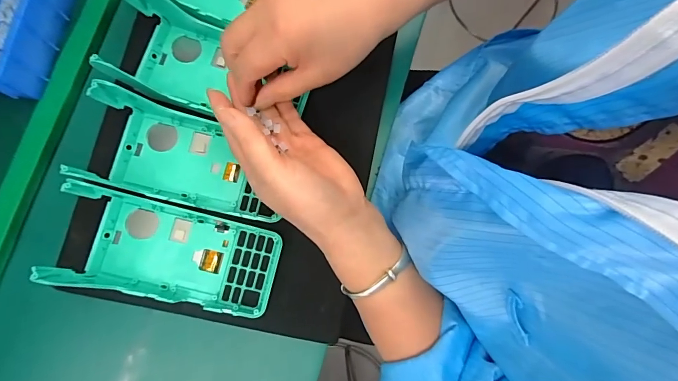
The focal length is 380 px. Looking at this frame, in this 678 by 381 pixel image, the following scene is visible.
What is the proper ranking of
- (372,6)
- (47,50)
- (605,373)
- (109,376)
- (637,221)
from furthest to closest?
(109,376)
(47,50)
(372,6)
(605,373)
(637,221)

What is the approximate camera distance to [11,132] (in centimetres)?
36.1

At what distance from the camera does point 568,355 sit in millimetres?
206

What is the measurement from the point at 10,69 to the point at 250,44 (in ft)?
0.67

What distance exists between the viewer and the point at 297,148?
30.1 centimetres

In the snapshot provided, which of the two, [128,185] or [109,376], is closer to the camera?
[128,185]

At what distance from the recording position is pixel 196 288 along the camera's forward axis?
1.072 ft

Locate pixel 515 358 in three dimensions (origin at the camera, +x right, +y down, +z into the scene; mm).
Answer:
(115, 110, 249)

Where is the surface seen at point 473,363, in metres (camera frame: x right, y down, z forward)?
(0.095, 0.123, 0.271)

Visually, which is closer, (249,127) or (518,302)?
(518,302)

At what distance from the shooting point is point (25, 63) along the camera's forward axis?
0.31 metres

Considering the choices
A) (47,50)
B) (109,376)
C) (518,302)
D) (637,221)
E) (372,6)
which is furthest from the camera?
(109,376)

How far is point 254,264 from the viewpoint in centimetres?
33.6

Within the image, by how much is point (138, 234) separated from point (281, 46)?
0.21 metres

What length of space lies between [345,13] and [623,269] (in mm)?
210

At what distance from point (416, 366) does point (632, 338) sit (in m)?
0.14

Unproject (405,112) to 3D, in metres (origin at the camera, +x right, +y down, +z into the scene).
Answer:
(0.074, -0.088, 0.426)

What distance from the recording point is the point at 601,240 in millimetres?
153

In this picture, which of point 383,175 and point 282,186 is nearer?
point 282,186

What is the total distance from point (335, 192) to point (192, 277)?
154 millimetres

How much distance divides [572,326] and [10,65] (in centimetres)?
43.0

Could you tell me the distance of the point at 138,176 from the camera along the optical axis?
0.34 m

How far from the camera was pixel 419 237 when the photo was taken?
0.860 feet
